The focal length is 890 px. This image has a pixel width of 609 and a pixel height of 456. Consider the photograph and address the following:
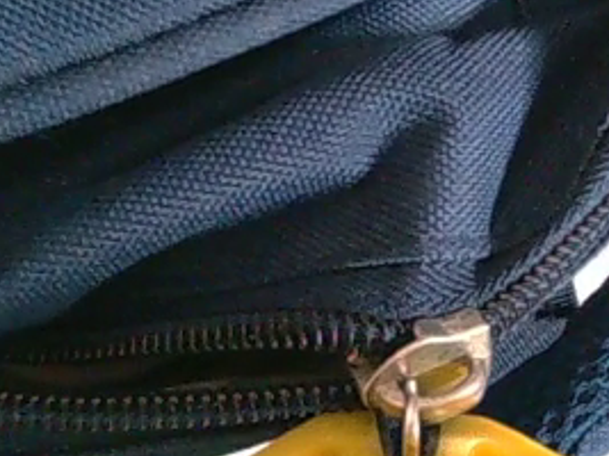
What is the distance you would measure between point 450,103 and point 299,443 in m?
0.04

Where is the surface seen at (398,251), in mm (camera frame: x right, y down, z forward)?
(10, 2, 90)

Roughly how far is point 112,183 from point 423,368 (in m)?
0.04

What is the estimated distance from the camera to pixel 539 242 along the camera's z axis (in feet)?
0.31

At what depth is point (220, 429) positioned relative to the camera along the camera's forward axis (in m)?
0.09

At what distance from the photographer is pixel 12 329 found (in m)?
0.09

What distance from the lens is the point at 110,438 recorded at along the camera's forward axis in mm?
94

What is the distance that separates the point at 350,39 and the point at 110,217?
1.21 inches

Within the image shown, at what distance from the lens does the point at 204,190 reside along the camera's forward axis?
3.50 inches

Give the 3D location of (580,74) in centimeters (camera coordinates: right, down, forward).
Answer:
(3.2, -1.8, 9.9)

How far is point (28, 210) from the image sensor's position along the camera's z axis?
0.09 m

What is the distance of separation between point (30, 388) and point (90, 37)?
0.04m

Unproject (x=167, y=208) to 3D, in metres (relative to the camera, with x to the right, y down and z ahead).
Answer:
(-0.013, -0.002, 0.089)

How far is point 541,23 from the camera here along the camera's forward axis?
10.0 centimetres

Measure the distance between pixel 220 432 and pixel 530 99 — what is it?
0.05m

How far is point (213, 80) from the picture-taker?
0.09 m

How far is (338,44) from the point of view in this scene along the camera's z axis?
9.4cm
